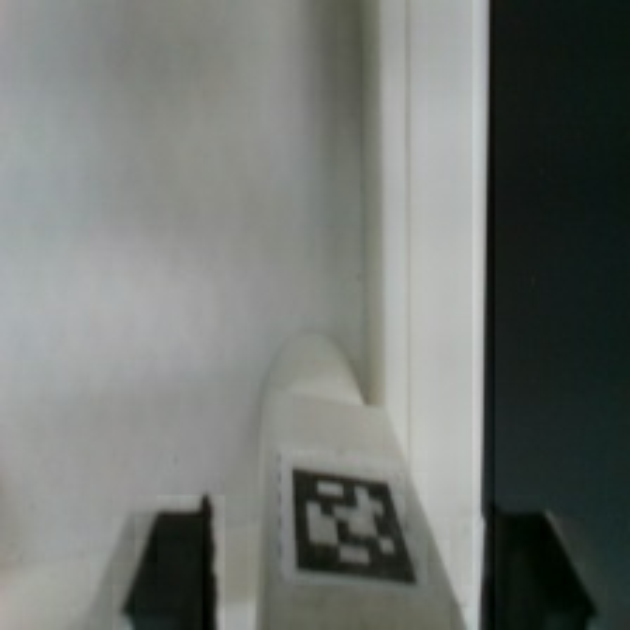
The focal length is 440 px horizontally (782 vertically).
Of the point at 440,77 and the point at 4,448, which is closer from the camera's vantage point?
the point at 440,77

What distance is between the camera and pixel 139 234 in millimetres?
135

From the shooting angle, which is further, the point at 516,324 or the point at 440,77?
the point at 516,324

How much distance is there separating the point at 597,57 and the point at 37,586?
8.05 inches

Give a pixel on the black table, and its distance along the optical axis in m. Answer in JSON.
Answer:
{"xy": [563, 282], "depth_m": 0.154}

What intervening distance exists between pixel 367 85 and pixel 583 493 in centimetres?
11.8

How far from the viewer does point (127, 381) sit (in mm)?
141

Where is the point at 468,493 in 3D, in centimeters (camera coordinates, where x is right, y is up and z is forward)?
(4.3, -3.0, 12.8)

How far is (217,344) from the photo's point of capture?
0.143 metres

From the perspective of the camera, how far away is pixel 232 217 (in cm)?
13.8

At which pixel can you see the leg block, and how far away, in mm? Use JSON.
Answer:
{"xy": [338, 451], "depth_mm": 87}

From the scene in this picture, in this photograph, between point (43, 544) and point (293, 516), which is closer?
point (293, 516)

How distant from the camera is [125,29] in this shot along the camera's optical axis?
12.7 centimetres

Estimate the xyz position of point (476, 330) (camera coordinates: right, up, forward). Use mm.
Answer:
(43, -3, 121)

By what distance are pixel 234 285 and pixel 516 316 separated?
95 mm

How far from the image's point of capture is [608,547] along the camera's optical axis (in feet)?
0.559

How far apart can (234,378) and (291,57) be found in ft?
0.196

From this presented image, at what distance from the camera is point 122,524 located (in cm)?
14.7

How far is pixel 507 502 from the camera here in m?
0.162
